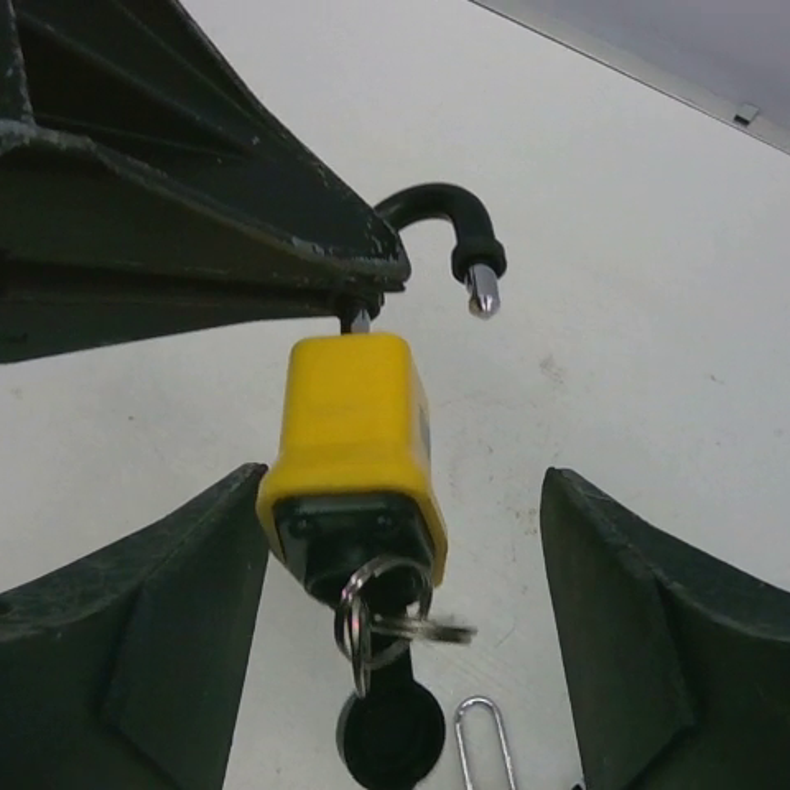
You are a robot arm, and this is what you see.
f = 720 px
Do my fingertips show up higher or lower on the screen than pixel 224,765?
higher
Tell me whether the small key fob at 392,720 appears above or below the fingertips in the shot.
below
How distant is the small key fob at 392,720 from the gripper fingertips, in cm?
4.6cm
